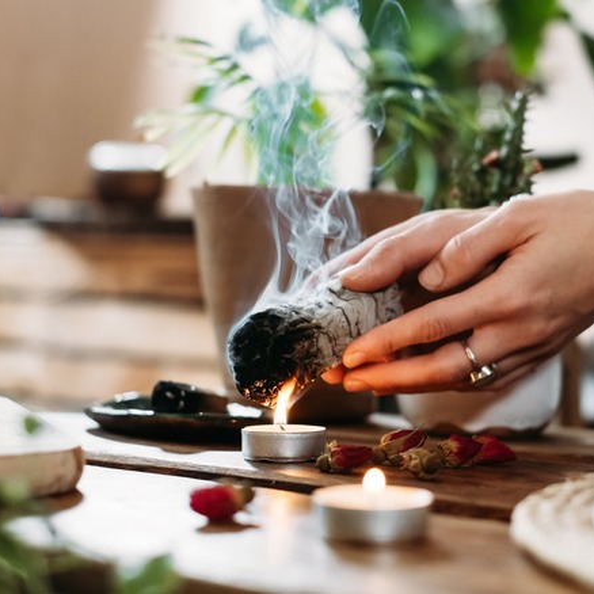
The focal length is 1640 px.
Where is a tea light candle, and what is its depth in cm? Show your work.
Pixel: (372, 510)
Endpoints: (313, 509), (429, 511)
Size in the image = sqrt((429 - 313)^2 + (511 - 509)^2) = 116 px
Actual size ≈ 4.0 cm
Distance = focal length * actual size / size in the image = 1640 * 4.0 / 116 = 56.6 cm
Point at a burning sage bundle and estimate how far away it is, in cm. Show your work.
Pixel: (303, 337)
Endpoints: (232, 373), (398, 289)
Size in the image = sqrt((398 - 232)^2 + (373 - 289)^2) = 186 px
Actual size ≈ 8.0 cm
Distance = focal length * actual size / size in the image = 1640 * 8.0 / 186 = 70.5 cm
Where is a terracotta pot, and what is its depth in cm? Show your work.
Pixel: (255, 265)
Endpoints: (239, 186), (323, 419)
Size in the image = sqrt((323 - 239)^2 + (419 - 186)^2) = 248 px
Actual size ≈ 12.9 cm
Distance = focal length * actual size / size in the image = 1640 * 12.9 / 248 = 85.3 cm
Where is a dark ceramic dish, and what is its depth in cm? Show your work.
Pixel: (174, 422)
Endpoints: (86, 414), (270, 422)
Size in the image = sqrt((270 - 86)^2 + (422 - 414)^2) = 184 px
Actual size ≈ 8.8 cm
Distance = focal length * actual size / size in the image = 1640 * 8.8 / 184 = 78.4 cm
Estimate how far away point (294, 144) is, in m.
0.893
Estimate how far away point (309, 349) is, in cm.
70.6
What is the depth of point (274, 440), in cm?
70.4
